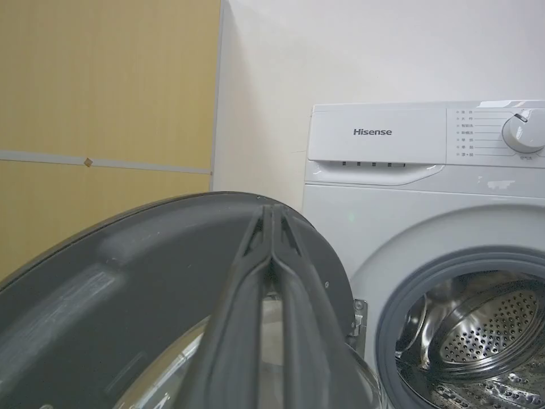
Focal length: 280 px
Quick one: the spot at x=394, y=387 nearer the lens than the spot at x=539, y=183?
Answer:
Nope.
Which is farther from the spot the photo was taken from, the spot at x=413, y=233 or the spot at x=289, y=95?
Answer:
spot at x=289, y=95
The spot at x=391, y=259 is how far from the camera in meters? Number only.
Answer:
0.424
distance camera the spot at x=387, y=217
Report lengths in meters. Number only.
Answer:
0.401
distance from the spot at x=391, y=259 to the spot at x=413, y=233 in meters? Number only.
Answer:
0.052
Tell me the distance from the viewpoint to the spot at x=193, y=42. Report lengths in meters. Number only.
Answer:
0.843
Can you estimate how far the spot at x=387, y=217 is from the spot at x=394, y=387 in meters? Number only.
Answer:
0.278
